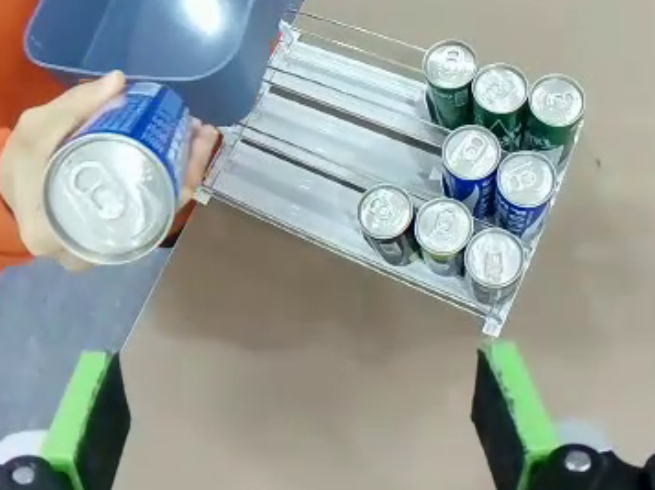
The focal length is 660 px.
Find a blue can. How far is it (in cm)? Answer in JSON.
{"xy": [472, 153], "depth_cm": 56.3}
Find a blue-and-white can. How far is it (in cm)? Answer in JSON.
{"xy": [525, 180], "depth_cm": 54.3}
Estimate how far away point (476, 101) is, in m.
0.582
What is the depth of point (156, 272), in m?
1.733
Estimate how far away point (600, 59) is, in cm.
71.3
